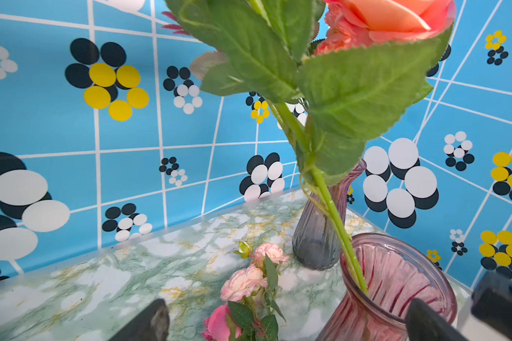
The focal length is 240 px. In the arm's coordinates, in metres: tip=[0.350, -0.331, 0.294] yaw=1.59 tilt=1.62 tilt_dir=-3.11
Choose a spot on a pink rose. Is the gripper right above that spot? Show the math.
Pink rose: at (269, 249)
Spot straight below the gripper: below the picture
Gap right in the picture: about 0.011 m
Gap up in the picture: about 0.279 m
Picture right, in the arm's axes = (cos(yaw), sin(yaw)) = (cos(1.59), sin(1.59)) = (-0.019, 1.000)
Picture up, in the arm's axes = (-sin(yaw), cos(yaw)) = (-1.000, -0.019)
Move = gap right * picture right + gap up * picture up = 0.011 * (-0.019, 1.000) + 0.279 * (-1.000, -0.019) = (-0.279, 0.006) m
Goal = tip + move = (0.350, -0.331) + (-0.279, 0.006) = (0.071, -0.325) m
Length of the move = sqrt((-0.279)^2 + 0.006^2) = 0.279 m
Lined up (within 0.02 m)? 0.279 >= 0.02, so no
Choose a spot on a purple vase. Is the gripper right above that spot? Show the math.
Purple vase: at (315, 237)
Spot straight below the gripper: below the picture
Gap right in the picture: about 0.096 m
Gap up in the picture: about 0.312 m
Picture right, in the arm's axes = (cos(yaw), sin(yaw)) = (cos(1.59), sin(1.59)) = (-0.019, 1.000)
Picture up, in the arm's axes = (-sin(yaw), cos(yaw)) = (-1.000, -0.019)
Move = gap right * picture right + gap up * picture up = 0.096 * (-0.019, 1.000) + 0.312 * (-1.000, -0.019) = (-0.314, 0.090) m
Goal = tip + move = (0.350, -0.331) + (-0.314, 0.090) = (0.036, -0.241) m
Length of the move = sqrt((-0.314)^2 + 0.090^2) = 0.327 m
Lined up (within 0.02 m)? 0.327 >= 0.02, so no
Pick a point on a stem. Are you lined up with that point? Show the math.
Stem: at (354, 266)
Spot straight below the gripper: below the picture
Gap right in the picture: about 0.069 m
Gap up in the picture: about 0.088 m
Picture right, in the arm's axes = (cos(yaw), sin(yaw)) = (cos(1.59), sin(1.59)) = (-0.019, 1.000)
Picture up, in the arm's axes = (-sin(yaw), cos(yaw)) = (-1.000, -0.019)
Move = gap right * picture right + gap up * picture up = 0.069 * (-0.019, 1.000) + 0.088 * (-1.000, -0.019) = (-0.089, 0.067) m
Goal = tip + move = (0.350, -0.331) + (-0.089, 0.067) = (0.261, -0.264) m
Length of the move = sqrt((-0.089)^2 + 0.067^2) = 0.111 m
Lined up (within 0.02 m)? 0.111 >= 0.02, so no
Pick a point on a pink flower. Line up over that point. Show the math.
Pink flower: at (247, 279)
Spot straight below the gripper: below the picture
Gap right in the picture: about -0.019 m
Gap up in the picture: about 0.217 m
Picture right, in the arm's axes = (cos(yaw), sin(yaw)) = (cos(1.59), sin(1.59)) = (-0.019, 1.000)
Picture up, in the arm's axes = (-sin(yaw), cos(yaw)) = (-1.000, -0.019)
Move = gap right * picture right + gap up * picture up = -0.019 * (-0.019, 1.000) + 0.217 * (-1.000, -0.019) = (-0.217, -0.023) m
Goal = tip + move = (0.350, -0.331) + (-0.217, -0.023) = (0.133, -0.354) m
Length of the move = sqrt((-0.217)^2 + (-0.023)^2) = 0.218 m
Lined up before the move (within 0.02 m)? 0.218 >= 0.02, so no
